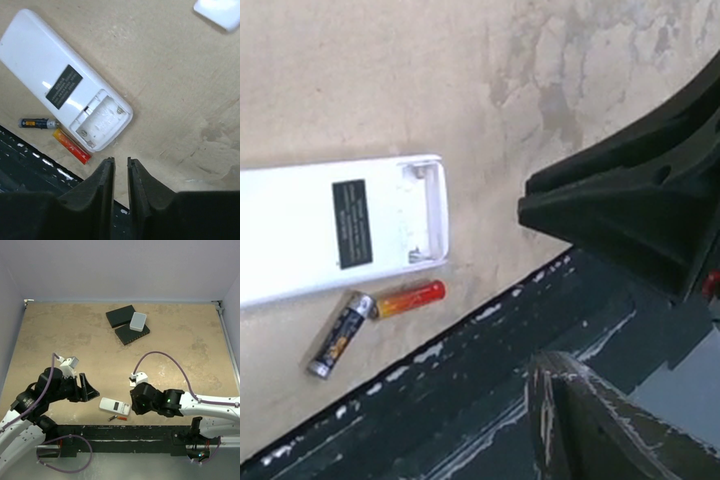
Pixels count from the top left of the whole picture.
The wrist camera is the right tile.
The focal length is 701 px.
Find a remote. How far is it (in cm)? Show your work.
Pixel: (263, 235)
Edge pixels: (304, 165), (315, 292)
Size in the image = sqrt((315 - 304)**2 + (292 - 165)**2) = 127 px
Real size ~ 5.2 cm
Depth = focal length * real size / size in the image = 701 * 5.2 / 127 = 28.7 cm
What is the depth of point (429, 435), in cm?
36.0
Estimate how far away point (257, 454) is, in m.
0.299
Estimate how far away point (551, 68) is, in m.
0.405
